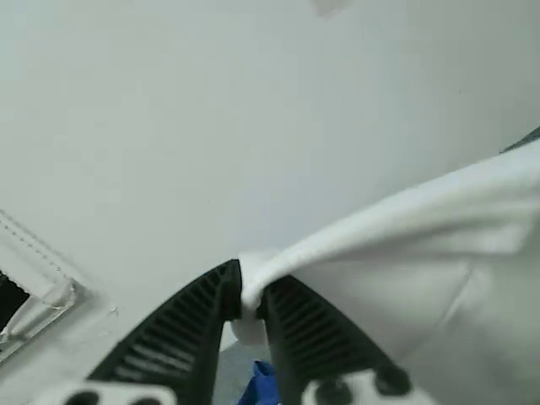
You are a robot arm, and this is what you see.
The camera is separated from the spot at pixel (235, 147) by 53.9cm.
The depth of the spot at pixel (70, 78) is 48.4cm.
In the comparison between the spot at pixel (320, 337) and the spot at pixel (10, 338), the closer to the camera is the spot at pixel (320, 337).
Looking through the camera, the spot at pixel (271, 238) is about 58.7cm away.
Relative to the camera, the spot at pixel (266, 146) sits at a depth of 54.6cm.
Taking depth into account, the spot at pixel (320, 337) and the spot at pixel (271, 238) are 49.3cm apart.
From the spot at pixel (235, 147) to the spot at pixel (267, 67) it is 11.5cm.
